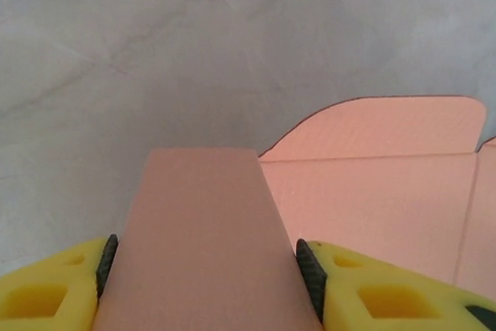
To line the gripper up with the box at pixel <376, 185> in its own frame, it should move 0.071 meters right and 0.029 meters down.
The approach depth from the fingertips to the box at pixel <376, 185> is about 0.070 meters.
